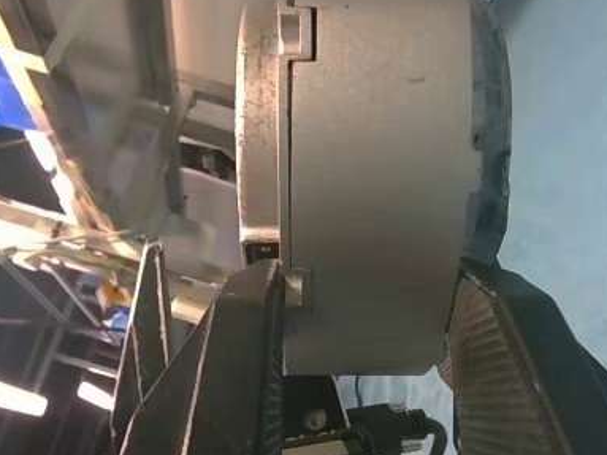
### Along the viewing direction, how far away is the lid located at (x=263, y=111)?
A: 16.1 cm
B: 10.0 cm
B: 10.0 cm

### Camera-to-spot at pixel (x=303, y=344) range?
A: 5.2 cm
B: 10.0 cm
B: 10.0 cm

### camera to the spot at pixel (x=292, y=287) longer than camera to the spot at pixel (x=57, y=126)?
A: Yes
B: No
B: No

